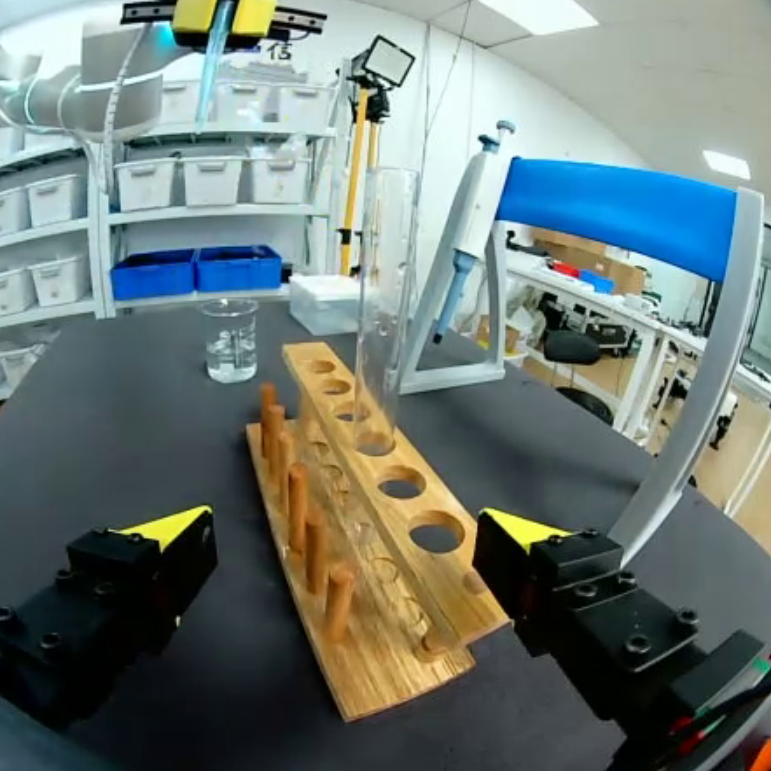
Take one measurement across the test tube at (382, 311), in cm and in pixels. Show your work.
Physical size ≈ 2.0 cm
Endpoints: (360, 310), (409, 313)
Size in pixels = √((409 - 360)² + (313 - 310)²) = 49 px
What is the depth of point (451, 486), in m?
0.273
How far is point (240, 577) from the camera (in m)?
0.189
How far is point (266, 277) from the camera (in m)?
1.686
